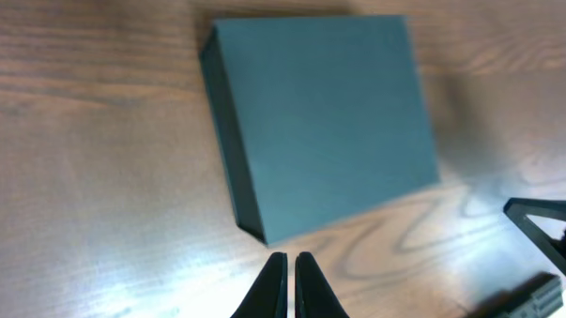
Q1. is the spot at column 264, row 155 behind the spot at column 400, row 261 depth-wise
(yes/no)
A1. No

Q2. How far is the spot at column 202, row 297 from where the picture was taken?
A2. Close to 302mm.

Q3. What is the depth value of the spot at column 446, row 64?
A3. That's 461mm.

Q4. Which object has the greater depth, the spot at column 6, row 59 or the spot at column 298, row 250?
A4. The spot at column 298, row 250 is further.

